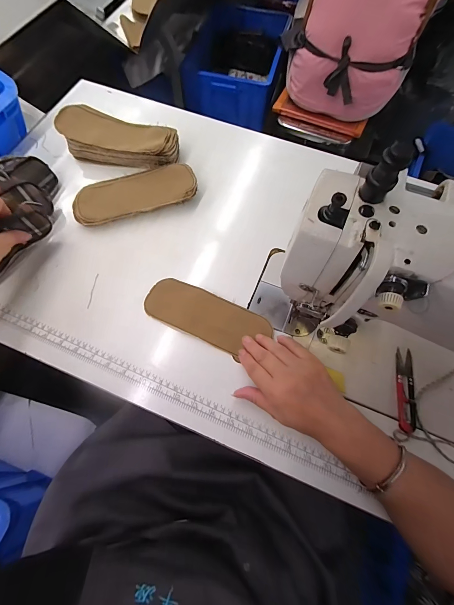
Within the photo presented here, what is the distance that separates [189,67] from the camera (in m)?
1.06

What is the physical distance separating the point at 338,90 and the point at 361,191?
878 mm

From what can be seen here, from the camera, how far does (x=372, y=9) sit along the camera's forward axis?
70.4 cm

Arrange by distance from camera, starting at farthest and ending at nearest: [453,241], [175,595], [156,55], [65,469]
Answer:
[156,55], [65,469], [175,595], [453,241]

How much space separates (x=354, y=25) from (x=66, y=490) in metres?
1.19

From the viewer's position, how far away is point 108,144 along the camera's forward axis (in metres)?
0.48

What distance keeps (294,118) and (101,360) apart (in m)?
1.05

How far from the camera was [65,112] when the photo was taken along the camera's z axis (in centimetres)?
47.5

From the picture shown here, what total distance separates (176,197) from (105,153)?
6.18 inches

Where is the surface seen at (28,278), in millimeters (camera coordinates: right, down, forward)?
(-302, -37, 426)

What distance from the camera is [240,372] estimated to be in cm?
37.5

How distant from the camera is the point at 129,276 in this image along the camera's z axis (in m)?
0.43

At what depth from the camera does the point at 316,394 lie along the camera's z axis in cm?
30.4

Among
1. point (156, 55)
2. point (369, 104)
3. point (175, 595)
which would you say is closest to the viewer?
point (175, 595)

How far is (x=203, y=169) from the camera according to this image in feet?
1.68

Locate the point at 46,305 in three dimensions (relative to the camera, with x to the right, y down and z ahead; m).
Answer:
(-0.264, 0.004, 0.410)

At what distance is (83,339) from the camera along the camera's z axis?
0.39m

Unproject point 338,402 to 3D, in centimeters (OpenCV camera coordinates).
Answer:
(12.5, 11.3, 31.4)

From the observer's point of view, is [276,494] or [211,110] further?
[211,110]

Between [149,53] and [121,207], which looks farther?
[149,53]

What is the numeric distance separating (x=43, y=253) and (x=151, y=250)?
170mm

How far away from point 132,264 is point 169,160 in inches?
7.77

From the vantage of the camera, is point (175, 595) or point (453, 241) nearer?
point (453, 241)
